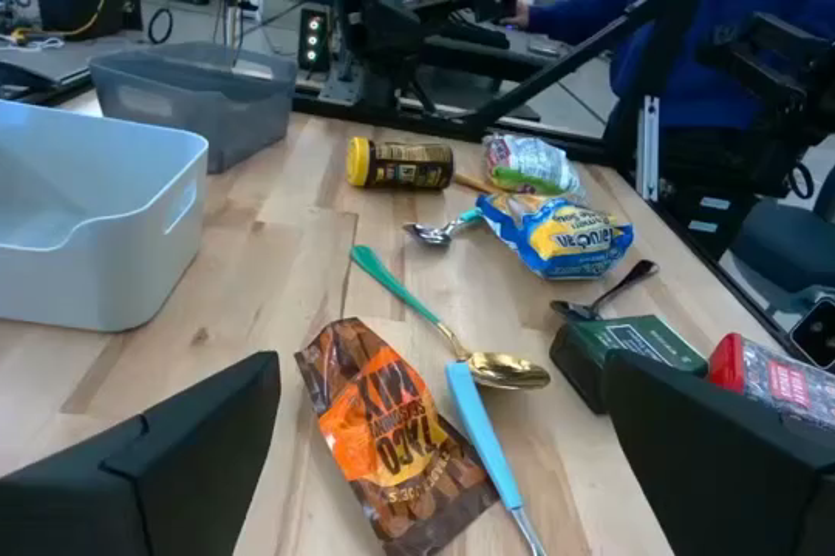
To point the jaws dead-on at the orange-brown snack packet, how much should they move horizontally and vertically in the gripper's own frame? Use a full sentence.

The sideways and vertical offset from the gripper's axis to the orange-brown snack packet is 0.7 cm to the left and 10.9 cm down.

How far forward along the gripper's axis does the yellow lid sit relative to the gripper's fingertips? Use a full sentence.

The forward distance from the fingertips along the gripper's axis to the yellow lid is 42.2 cm.

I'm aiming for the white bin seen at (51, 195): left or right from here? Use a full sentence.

Measured against the claw, the white bin seen at (51, 195) lies left.

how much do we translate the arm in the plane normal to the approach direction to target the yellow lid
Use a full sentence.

Aiming the tool tip at the yellow lid without moving forward requires 5.3 cm to the left and 1.0 cm up.

